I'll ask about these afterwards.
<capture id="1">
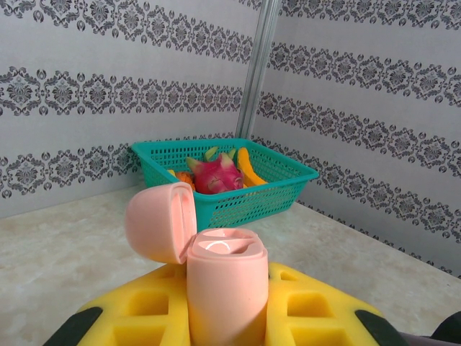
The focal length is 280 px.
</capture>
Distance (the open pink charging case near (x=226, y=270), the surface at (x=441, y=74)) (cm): 70
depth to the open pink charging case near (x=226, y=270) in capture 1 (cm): 6
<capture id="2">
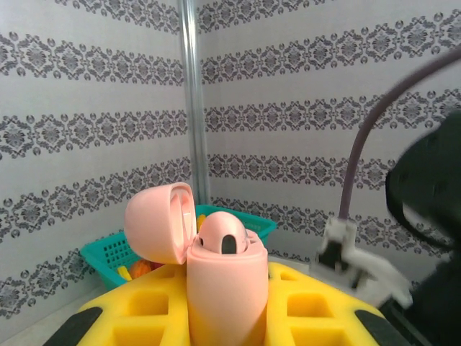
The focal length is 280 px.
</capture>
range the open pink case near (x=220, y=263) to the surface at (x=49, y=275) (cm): 60
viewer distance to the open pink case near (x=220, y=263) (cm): 6
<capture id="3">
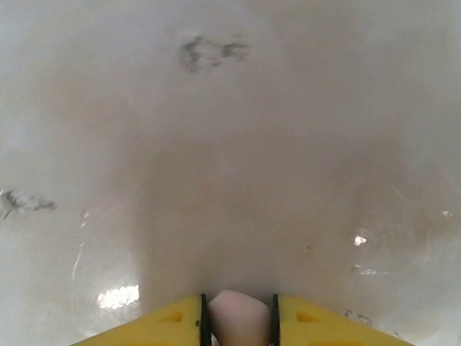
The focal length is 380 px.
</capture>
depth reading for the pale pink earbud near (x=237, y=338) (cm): 9
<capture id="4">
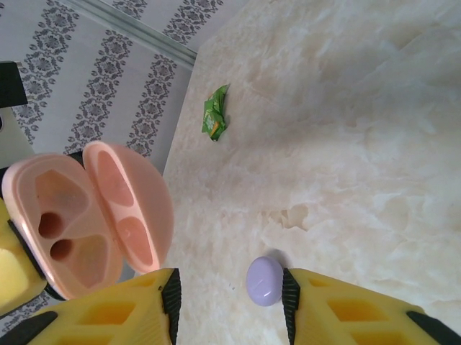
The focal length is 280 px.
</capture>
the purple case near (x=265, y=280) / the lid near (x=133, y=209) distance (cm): 22
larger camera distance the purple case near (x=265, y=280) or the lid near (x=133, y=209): purple case
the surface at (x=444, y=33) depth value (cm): 22
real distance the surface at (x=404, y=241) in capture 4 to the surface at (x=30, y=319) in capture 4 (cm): 22
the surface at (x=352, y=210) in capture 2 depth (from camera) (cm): 66
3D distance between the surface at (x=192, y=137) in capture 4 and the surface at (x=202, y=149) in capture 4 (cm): 8
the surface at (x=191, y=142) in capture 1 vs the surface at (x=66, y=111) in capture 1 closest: surface at (x=66, y=111) in capture 1
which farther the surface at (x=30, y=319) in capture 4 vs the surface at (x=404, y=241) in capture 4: surface at (x=404, y=241) in capture 4
